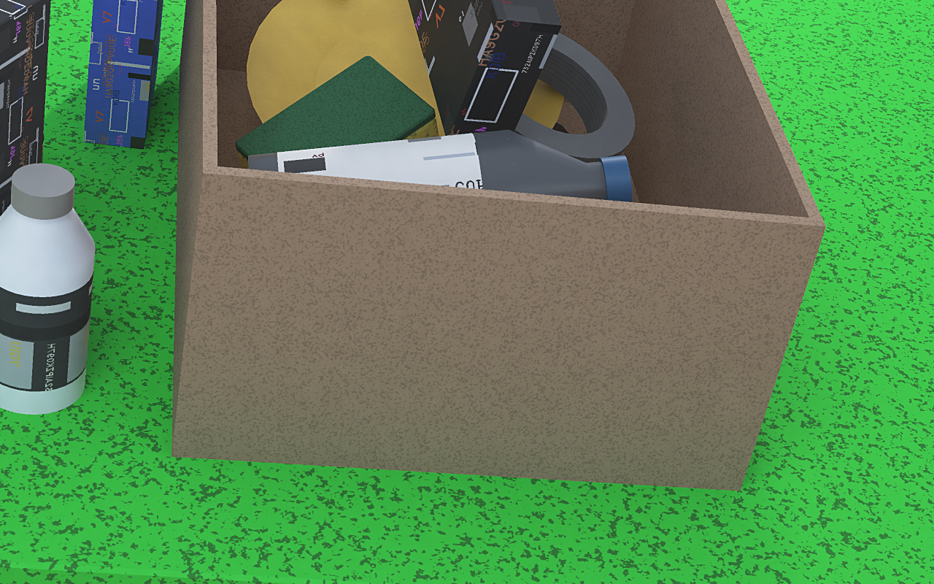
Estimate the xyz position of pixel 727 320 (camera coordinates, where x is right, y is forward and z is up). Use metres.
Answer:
(0.130, 0.999, -0.014)

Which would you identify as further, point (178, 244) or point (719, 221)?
point (178, 244)

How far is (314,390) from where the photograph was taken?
39.29 inches

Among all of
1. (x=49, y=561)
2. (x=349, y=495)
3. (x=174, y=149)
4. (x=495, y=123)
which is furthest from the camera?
(x=174, y=149)

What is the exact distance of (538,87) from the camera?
1216 mm

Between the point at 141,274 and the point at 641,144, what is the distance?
345 mm

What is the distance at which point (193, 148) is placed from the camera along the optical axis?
3.403 feet

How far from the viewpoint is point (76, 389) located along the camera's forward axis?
1.03 metres

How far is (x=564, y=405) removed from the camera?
1020 millimetres

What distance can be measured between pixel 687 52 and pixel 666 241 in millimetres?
267

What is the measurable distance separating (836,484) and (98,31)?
1.650ft

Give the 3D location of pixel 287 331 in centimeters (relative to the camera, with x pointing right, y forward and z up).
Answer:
(-8.7, 97.5, -1.9)

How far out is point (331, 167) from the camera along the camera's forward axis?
1.02m

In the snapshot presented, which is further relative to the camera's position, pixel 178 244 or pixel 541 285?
pixel 178 244

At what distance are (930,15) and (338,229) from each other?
0.81 meters

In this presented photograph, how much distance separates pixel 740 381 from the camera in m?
1.02

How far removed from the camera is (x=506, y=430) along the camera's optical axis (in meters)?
1.03
